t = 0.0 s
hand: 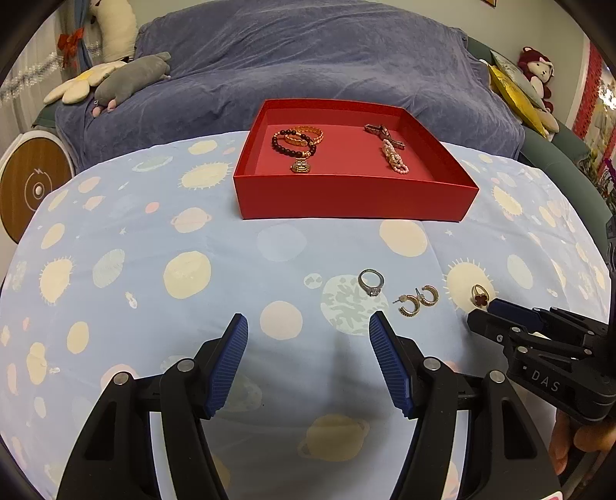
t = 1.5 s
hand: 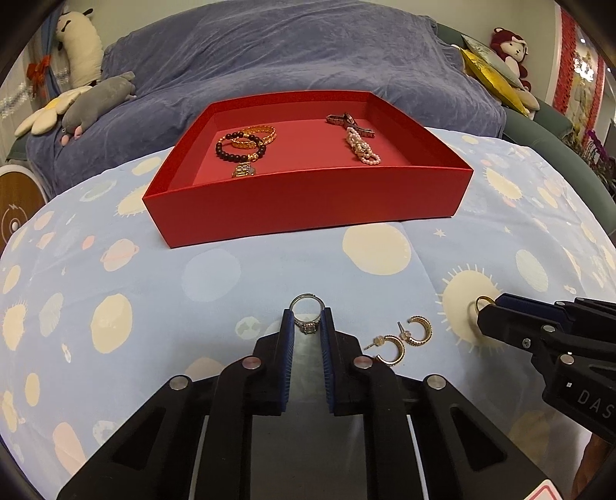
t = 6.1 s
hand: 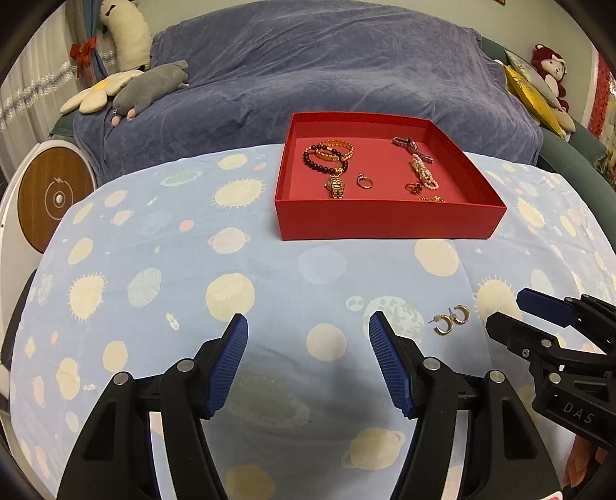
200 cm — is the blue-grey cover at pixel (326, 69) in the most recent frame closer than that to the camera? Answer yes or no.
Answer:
Yes
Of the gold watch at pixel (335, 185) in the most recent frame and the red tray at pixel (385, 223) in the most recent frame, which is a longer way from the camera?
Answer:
The gold watch
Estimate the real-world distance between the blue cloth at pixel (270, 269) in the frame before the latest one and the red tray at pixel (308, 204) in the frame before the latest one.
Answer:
Approx. 4.9 cm
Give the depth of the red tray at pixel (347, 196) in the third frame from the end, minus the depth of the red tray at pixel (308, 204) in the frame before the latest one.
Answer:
5.1 cm
